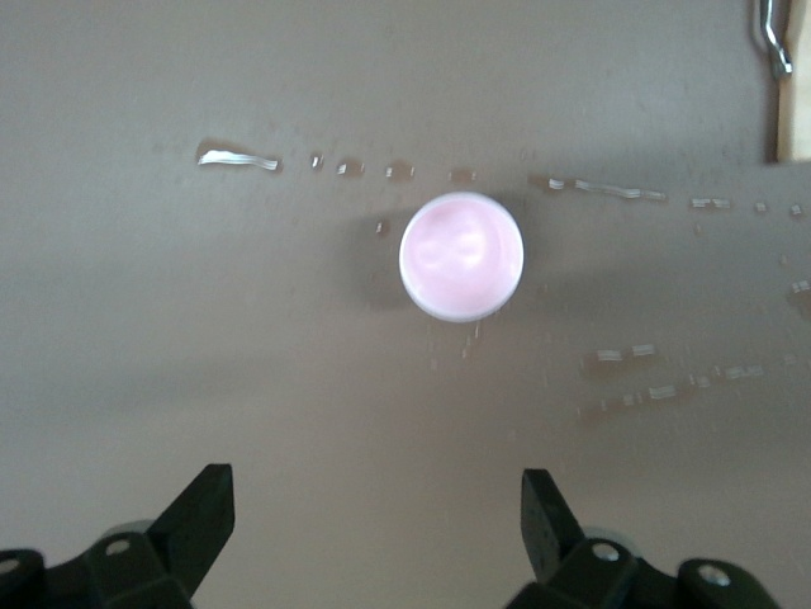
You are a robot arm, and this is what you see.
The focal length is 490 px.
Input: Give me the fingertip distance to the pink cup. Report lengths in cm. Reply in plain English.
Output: 17.6 cm in a straight line.
